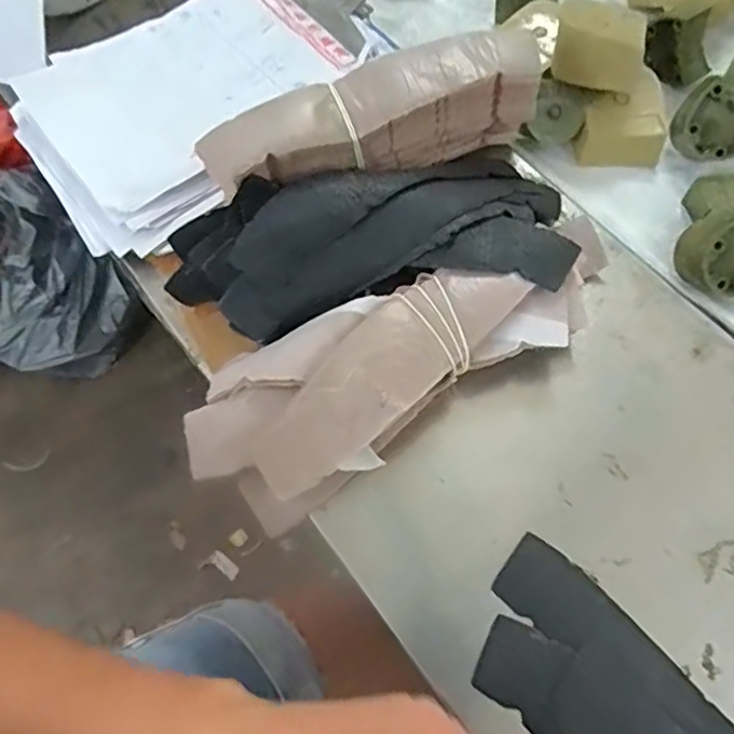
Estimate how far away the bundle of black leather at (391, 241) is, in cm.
34.9
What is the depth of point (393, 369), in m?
0.309
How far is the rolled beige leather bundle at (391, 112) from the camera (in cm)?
35.5
